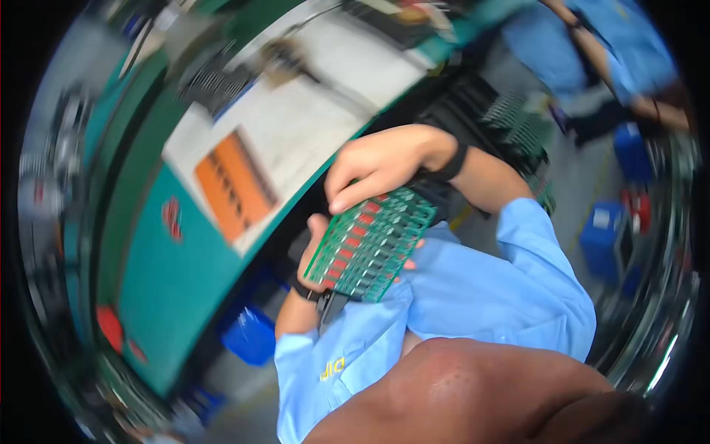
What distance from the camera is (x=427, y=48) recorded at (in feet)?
1.082

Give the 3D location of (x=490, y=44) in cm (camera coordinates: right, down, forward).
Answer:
(49.4, -66.6, 56.7)

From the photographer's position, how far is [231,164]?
345mm

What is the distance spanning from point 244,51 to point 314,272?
1.452 ft

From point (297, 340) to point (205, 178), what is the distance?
33.7cm

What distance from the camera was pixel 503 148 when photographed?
586mm

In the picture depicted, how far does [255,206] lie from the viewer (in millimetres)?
354

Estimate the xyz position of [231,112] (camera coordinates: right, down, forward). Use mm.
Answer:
(-240, -199, 338)

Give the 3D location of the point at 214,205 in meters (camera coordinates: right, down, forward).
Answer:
(-0.267, -0.024, 0.352)

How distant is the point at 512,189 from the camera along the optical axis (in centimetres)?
28.4

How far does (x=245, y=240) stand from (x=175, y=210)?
7.29 inches

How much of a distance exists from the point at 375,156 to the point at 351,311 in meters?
0.244

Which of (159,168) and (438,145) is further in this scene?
(159,168)

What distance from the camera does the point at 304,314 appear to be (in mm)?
364

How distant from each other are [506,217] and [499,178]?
0.194 ft

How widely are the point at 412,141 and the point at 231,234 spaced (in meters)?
0.331

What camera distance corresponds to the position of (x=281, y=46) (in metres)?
0.279

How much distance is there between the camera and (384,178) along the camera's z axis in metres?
0.237

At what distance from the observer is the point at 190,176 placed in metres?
0.343
